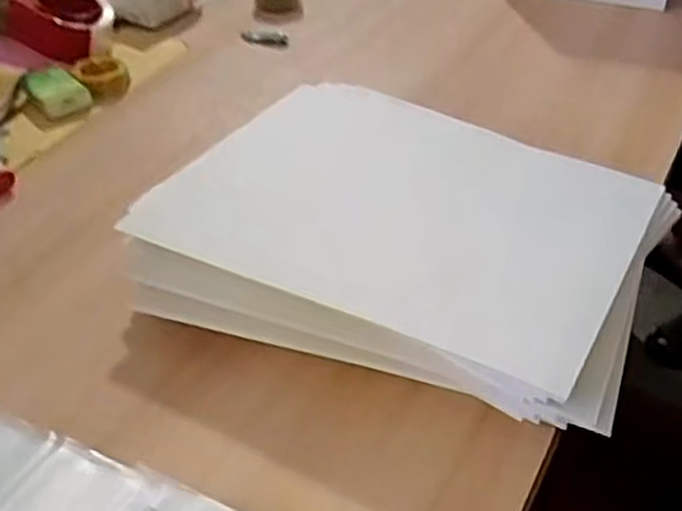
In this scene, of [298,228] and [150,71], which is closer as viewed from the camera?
[298,228]

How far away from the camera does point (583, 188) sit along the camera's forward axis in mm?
755

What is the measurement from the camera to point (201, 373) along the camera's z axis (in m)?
0.667

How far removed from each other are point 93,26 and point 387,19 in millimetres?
450

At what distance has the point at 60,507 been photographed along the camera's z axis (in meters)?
0.585

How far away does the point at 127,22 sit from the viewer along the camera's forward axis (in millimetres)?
1252

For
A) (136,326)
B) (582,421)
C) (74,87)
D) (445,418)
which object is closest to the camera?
(582,421)

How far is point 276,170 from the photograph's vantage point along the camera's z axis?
2.560ft

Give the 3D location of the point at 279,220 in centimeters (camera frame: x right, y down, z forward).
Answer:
(-5.8, -3.5, 79.8)

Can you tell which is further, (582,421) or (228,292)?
(228,292)

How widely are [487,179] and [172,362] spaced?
34.9 centimetres

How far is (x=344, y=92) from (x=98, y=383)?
1.313ft

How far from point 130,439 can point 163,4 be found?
83.1cm

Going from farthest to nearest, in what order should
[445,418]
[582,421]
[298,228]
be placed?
[298,228]
[445,418]
[582,421]

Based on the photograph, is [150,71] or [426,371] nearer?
[426,371]

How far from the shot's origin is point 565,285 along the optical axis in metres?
0.795

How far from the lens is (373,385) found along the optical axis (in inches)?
25.10

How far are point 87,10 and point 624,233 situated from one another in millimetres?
830

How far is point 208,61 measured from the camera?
1.163m

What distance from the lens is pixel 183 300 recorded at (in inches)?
27.21

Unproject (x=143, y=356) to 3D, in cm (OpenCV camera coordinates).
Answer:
(-16.4, 8.7, 69.8)

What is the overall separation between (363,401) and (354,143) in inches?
10.80

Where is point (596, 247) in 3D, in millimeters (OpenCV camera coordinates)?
(266, -9, 774)
